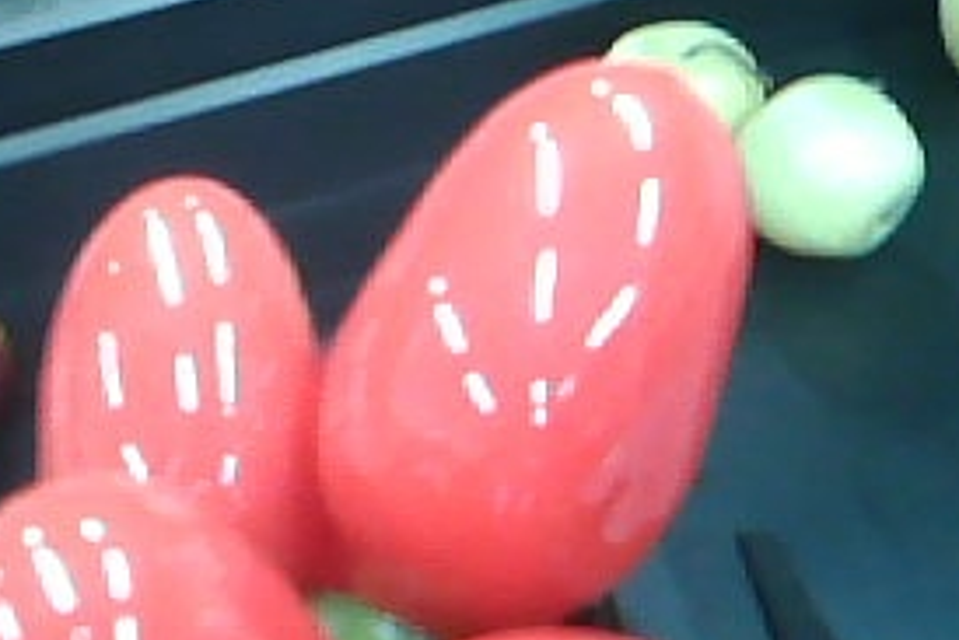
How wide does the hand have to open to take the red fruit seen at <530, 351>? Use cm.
I'd say 2.5 centimetres.

